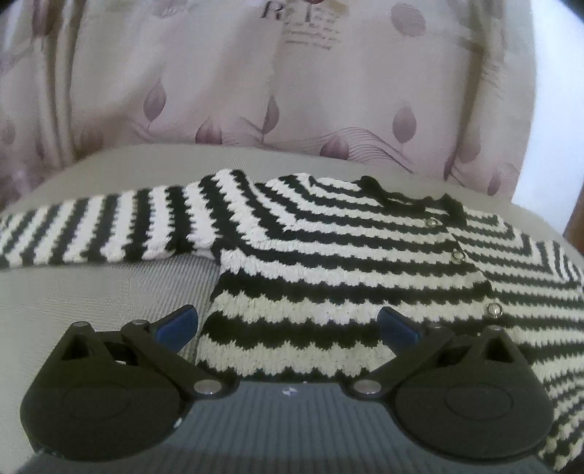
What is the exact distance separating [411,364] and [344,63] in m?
0.499

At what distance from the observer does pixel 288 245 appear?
0.238 metres

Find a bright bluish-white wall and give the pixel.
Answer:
(558, 128)

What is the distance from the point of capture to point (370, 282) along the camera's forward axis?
20.8 cm

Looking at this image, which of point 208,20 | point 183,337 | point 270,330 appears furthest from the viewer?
point 208,20

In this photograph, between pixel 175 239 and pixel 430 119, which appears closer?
pixel 175 239

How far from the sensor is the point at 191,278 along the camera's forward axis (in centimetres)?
19.5

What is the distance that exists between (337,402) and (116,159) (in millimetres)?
529

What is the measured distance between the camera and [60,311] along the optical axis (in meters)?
0.142

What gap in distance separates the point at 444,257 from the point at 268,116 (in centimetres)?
39.0

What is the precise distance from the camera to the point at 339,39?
37.3 centimetres

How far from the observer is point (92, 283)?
0.171 metres

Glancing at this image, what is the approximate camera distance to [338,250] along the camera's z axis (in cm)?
24.1

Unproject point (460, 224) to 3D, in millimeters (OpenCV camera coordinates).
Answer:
(253, -27, 342)

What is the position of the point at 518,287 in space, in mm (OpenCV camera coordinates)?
(266, 52, 225)

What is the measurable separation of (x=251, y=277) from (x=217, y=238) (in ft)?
0.144

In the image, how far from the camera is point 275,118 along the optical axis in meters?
0.473
